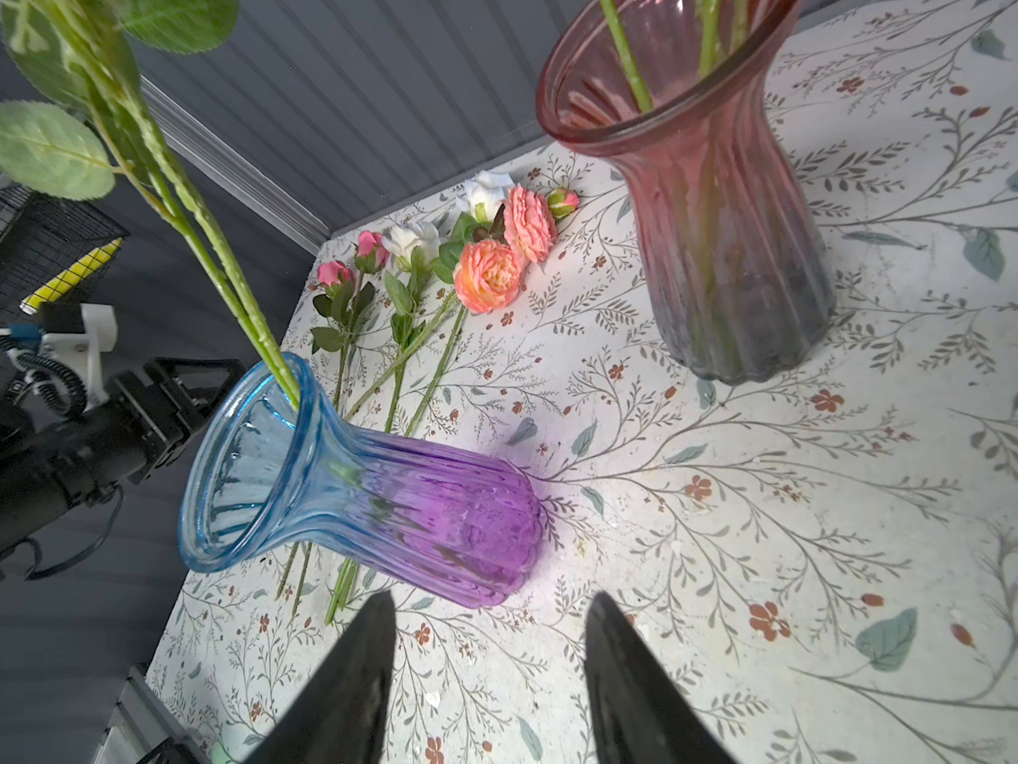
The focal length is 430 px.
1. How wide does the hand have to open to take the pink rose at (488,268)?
68 millimetres
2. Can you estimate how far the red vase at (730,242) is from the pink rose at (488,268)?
260 millimetres
